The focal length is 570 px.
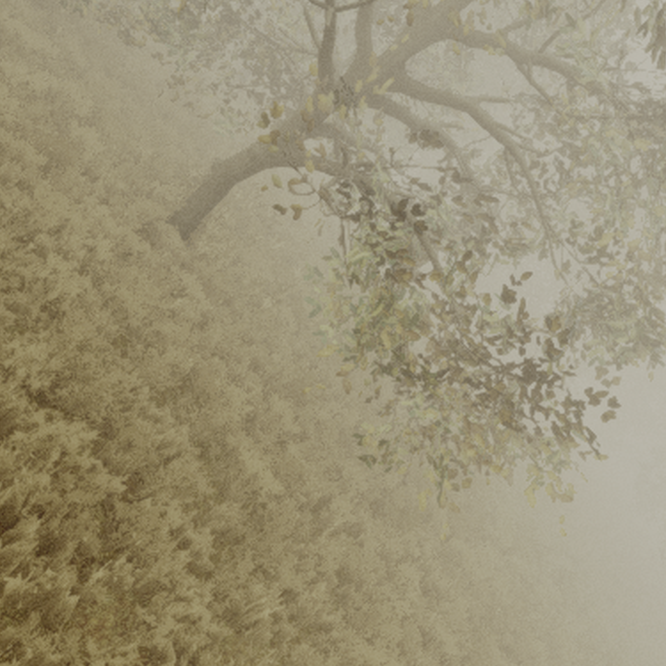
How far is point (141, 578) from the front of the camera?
16.4ft

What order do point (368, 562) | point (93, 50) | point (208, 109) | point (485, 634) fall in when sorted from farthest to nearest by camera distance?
1. point (208, 109)
2. point (93, 50)
3. point (485, 634)
4. point (368, 562)

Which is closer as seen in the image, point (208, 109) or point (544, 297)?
point (208, 109)

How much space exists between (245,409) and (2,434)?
2718mm

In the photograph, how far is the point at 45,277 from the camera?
6806 mm

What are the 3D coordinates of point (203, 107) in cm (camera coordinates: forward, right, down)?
(1533, -324, -585)

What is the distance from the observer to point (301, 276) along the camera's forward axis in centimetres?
1244

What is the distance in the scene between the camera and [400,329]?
6261 mm

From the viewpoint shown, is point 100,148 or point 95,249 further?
point 100,148

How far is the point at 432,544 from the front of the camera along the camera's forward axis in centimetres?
946

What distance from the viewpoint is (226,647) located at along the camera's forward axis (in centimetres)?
541

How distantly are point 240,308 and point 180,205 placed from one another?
1.94 meters

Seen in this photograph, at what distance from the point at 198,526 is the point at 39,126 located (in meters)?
6.13

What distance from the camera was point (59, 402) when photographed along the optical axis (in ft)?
18.6

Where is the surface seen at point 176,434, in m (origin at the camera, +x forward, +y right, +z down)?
(6.30, -1.61, 1.08)

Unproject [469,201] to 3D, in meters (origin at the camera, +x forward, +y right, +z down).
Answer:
(11.70, 2.92, -2.77)

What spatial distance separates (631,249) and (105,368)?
244 inches

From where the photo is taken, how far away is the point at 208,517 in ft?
20.2

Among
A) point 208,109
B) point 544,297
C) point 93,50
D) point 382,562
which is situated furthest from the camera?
point 544,297

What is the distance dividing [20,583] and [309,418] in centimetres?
480

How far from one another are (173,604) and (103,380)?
2123 millimetres

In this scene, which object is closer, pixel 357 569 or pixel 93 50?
pixel 357 569

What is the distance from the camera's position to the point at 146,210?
31.0 ft
